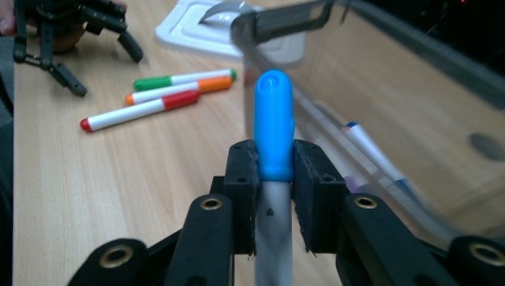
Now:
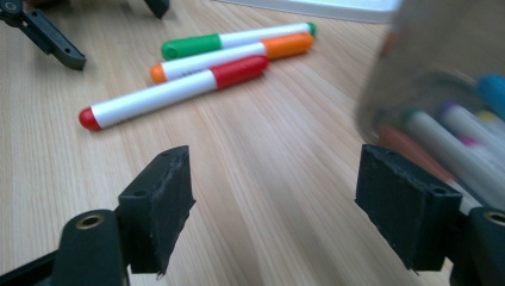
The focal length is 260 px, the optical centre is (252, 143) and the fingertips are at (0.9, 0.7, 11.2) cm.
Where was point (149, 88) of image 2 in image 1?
[123, 108]
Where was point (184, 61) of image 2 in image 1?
[146, 92]
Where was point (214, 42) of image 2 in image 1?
[166, 81]
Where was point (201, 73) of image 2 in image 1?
[156, 100]
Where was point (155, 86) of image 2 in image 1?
[127, 107]
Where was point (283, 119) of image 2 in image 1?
[204, 129]
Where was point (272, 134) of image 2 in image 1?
[195, 137]
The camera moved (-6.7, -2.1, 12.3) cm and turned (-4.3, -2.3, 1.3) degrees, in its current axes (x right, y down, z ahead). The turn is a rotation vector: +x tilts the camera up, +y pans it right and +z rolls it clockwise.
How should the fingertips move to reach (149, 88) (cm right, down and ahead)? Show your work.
In image 1: (123, 108)
Lens distortion: small
Corrected for the turn = (123, 108) rotated by (4.3, 2.3, -1.3) degrees = (133, 92)
Shift in x = 133 - 149 = -16 px
Pixels from centre = 133 - 252 = -119 px
Depth = (focal length * move right - pixels from centre * move ahead) / shift = (260 * (-6.7) - (-119) * 12.3) / (-16) = (-1742 - (-1463.7)) / (-16) = -278.3 / (-16) = 17.4 cm
Right of the camera = (x - centre x) * depth / focal length = (149 - 252) * 17.4 / 260 = -6.9 cm
Down from the camera = (y - centre y) * depth / focal length = (88 - 143) * 17.4 / 260 = -3.7 cm
From the fingertips = (right, down, depth) - fingertips = (-6.9, -3.7, 17.4) - (0.9, 0.7, 11.2) = (-7.8, -4.4, 6.2) cm
Between the fingers? no
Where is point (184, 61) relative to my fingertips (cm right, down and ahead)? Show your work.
In image 1: (146, 92)
Lens distortion: small
Corrected for the turn = (146, 92) rotated by (4.3, 2.3, -1.3) degrees = (155, 75)
Shift in x = 155 - 184 = -29 px
Pixels from centre = 155 - 252 = -97 px
Depth = (focal length * move right - pixels from centre * move ahead) / shift = (260 * (-6.7) - (-97) * 12.3) / (-29) = (-1742 - (-1193.1)) / (-29) = -548.9 / (-29) = 18.9 cm
Right of the camera = (x - centre x) * depth / focal length = (184 - 252) * 18.9 / 260 = -4.9 cm
Down from the camera = (y - centre y) * depth / focal length = (61 - 143) * 18.9 / 260 = -6.0 cm
From the fingertips = (right, down, depth) - fingertips = (-4.9, -6.0, 18.9) - (0.9, 0.7, 11.2) = (-5.8, -6.7, 7.7) cm
Between the fingers? no
